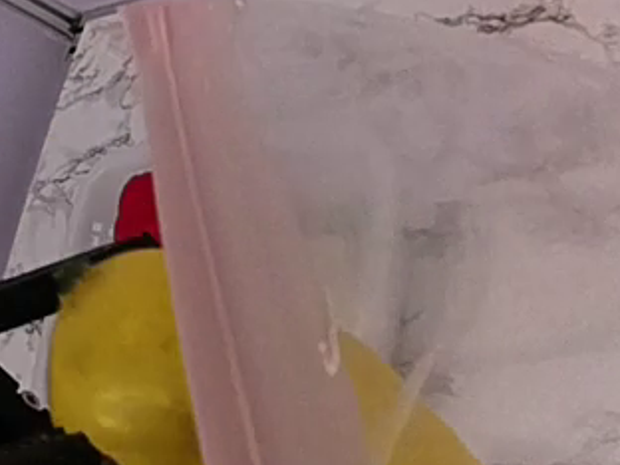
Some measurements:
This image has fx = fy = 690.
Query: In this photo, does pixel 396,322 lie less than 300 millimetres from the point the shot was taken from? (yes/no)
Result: No
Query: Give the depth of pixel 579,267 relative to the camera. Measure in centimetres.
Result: 37.2 centimetres
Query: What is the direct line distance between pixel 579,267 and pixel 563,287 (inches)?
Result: 0.6 inches
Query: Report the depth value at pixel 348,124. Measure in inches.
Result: 19.1 inches
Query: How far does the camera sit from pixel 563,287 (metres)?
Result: 0.374 metres
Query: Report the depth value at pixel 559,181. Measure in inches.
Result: 15.0 inches
